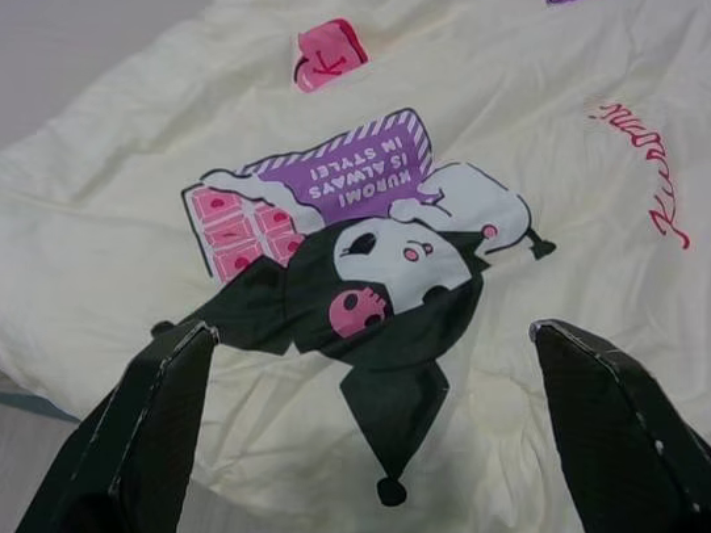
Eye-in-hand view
Using depth, how far is the spot at pixel x=451, y=487 from the spot at pixel x=350, y=87 in meters? Answer: 0.313 metres
Please tell me the depth of the spot at pixel x=406, y=92 as seen from the camera. In meters, please. Answer: 0.443 metres
Depth estimate for the spot at pixel x=643, y=419, please. In meters, please. Answer: 0.075 metres
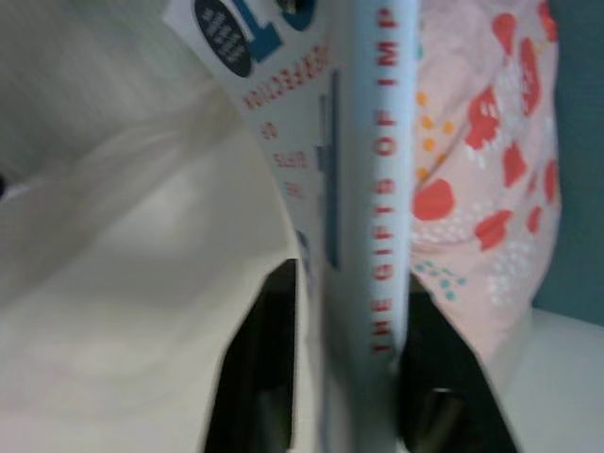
Using depth, how far is the spot at pixel x=370, y=250 from the spot at pixel x=233, y=57 in meters? Answer: 0.097 metres
Please tell me the depth of the spot at pixel x=408, y=30 as seen from the camera. In meters, please. Answer: 0.059 metres
Depth estimate for the spot at pixel x=396, y=427, please. In meters, please. Answer: 0.073 metres
